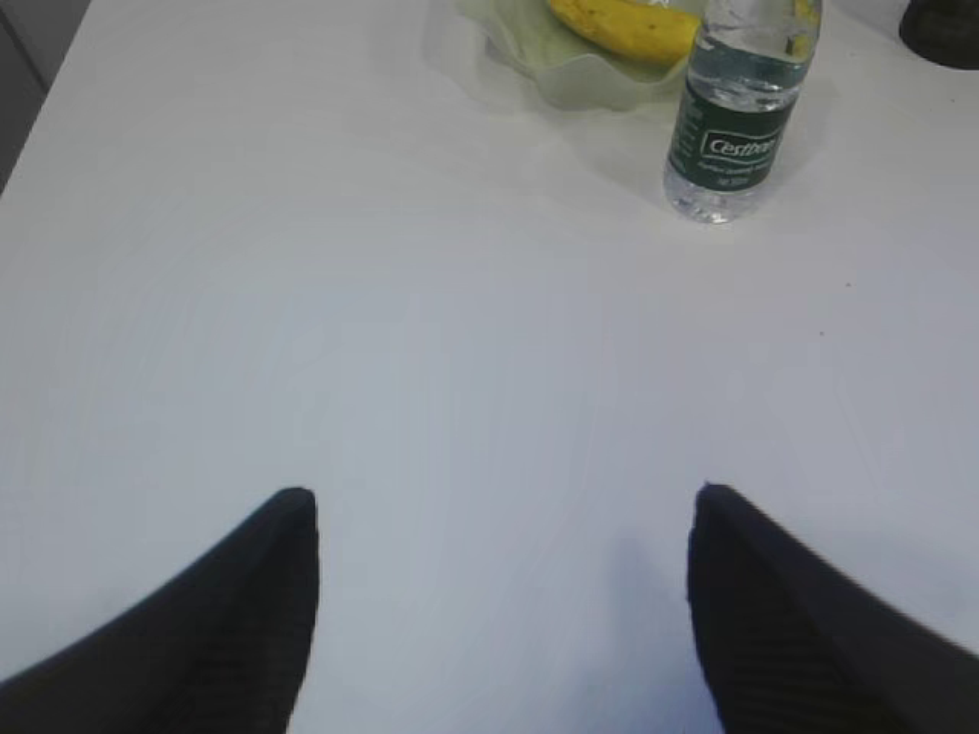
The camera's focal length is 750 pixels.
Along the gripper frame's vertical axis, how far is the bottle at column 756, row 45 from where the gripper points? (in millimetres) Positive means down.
-75
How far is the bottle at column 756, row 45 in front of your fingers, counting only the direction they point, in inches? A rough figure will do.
12
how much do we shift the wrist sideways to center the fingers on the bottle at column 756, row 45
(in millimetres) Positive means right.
125
